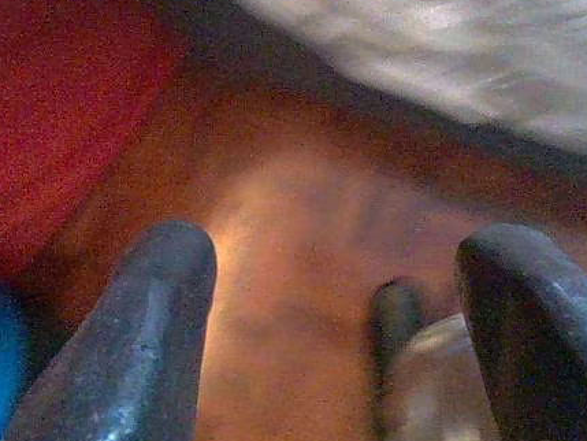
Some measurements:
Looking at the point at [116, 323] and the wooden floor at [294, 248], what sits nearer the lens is the point at [116, 323].
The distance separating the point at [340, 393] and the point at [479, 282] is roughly 0.605 metres.
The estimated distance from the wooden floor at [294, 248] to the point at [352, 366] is 0.161 metres.
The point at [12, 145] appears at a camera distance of 0.486 metres.
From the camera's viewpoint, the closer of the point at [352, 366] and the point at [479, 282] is the point at [479, 282].
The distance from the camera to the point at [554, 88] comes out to 0.397 metres.
